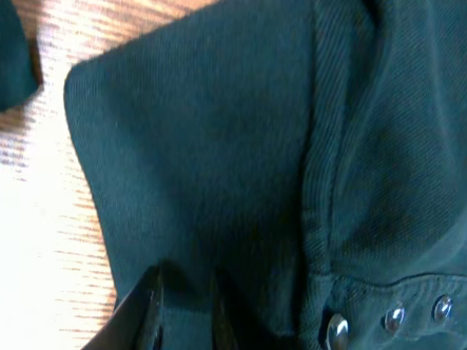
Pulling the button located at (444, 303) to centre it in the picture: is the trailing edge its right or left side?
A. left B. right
B

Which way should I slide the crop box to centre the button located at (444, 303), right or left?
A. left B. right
B

